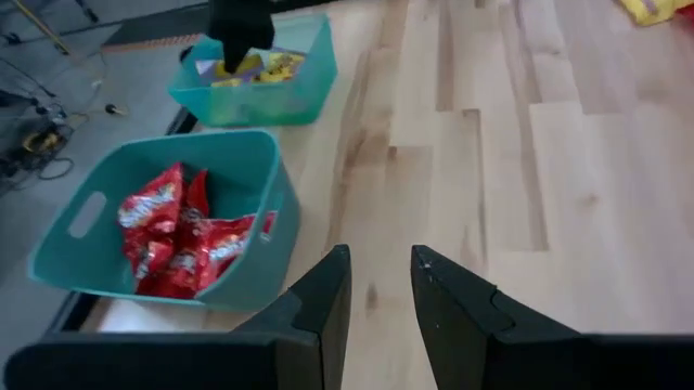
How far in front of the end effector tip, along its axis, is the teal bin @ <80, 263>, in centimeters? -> around 17.3cm
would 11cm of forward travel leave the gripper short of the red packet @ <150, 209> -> yep
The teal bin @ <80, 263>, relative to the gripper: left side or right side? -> left
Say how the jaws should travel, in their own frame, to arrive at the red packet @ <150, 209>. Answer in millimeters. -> left by 196mm / down by 65mm / forward by 204mm
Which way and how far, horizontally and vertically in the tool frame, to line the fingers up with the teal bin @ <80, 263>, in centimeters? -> left by 25.0cm / down by 10.5cm
